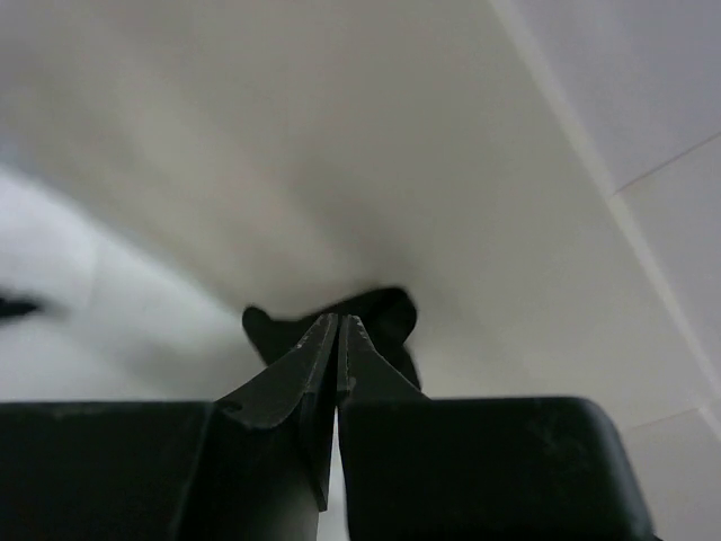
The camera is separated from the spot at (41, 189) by 46.1 centimeters.
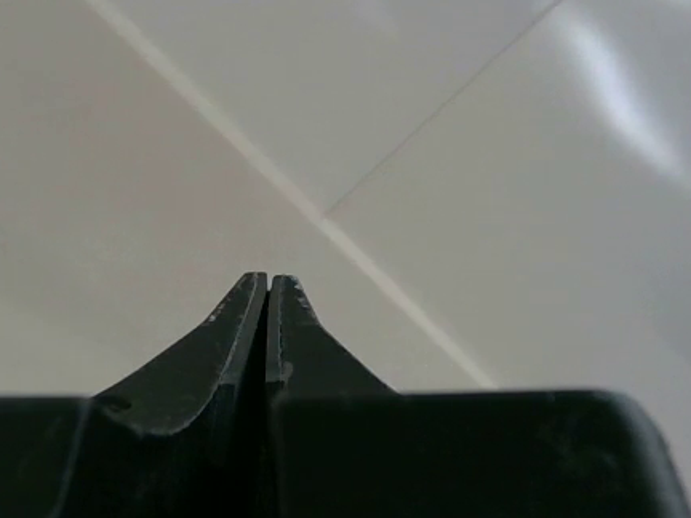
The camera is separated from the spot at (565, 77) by 79.1 centimeters.
